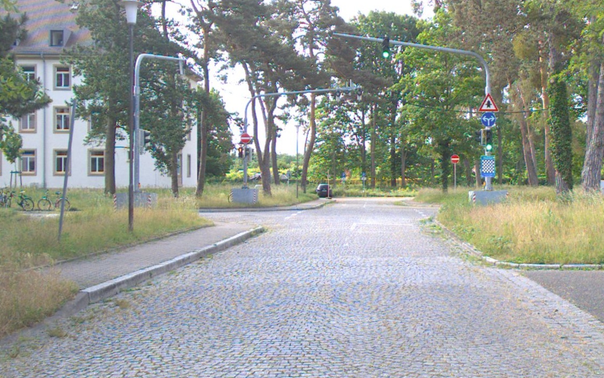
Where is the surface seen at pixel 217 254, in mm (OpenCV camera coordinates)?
(-1908, 1416, 20107)

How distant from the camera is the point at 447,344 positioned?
327 inches

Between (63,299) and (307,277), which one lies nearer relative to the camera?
(63,299)

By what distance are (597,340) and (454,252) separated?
11347 mm

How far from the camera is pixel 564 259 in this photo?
52.9 feet

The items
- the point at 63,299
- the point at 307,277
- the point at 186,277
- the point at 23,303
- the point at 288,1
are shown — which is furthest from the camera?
the point at 288,1

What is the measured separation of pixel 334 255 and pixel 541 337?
9.62 m

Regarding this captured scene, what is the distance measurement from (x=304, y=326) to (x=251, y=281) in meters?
4.70

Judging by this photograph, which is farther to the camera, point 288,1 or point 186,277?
point 288,1

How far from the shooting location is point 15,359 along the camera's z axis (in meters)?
8.39

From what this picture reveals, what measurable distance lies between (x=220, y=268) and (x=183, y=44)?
36186 mm

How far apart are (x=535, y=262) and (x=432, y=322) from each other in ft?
25.1

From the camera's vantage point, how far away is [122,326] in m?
9.69

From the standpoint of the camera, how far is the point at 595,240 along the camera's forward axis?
57.1 ft

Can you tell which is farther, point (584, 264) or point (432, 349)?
point (584, 264)

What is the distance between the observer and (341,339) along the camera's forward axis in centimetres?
851

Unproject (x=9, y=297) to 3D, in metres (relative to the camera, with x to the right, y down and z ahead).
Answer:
(-3.21, 1.14, 10.02)

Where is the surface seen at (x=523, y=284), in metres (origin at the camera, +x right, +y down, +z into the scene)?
(3.50, 1.44, 13.49)

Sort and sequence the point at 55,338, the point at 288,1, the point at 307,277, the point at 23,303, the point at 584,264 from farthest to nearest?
the point at 288,1 > the point at 584,264 > the point at 307,277 > the point at 23,303 > the point at 55,338

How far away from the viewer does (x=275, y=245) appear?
22.3 m

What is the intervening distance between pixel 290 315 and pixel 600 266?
318 inches

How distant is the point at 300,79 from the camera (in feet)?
190

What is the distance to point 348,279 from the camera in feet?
44.0
